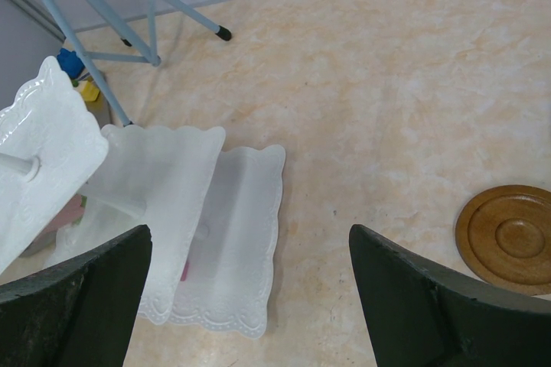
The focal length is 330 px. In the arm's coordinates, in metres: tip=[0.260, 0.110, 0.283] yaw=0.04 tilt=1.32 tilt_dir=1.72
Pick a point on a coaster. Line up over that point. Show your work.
Coaster: pixel (519, 231)
Where the gripper would land: (345, 295)
Gap right in the image ≈ 0.180 m
Gap up in the image ≈ 0.052 m
Image right, in the arm's axes = (cos(yaw), sin(yaw)) = (cos(0.04), sin(0.04)) = (0.999, 0.040)
Image up, in the arm's axes = (-sin(yaw), cos(yaw)) = (-0.040, 0.999)
Move = gap right × image right + gap up × image up = 0.180 × (0.999, 0.040) + 0.052 × (-0.040, 0.999) = (0.178, 0.059) m
New position = tip + move = (0.260, 0.110) + (0.178, 0.059) = (0.438, 0.169) m
Distance to move = √(0.178² + 0.059²) = 0.188 m
Lined up already (within 0.02 m)? 0.188 ≥ 0.02, so no
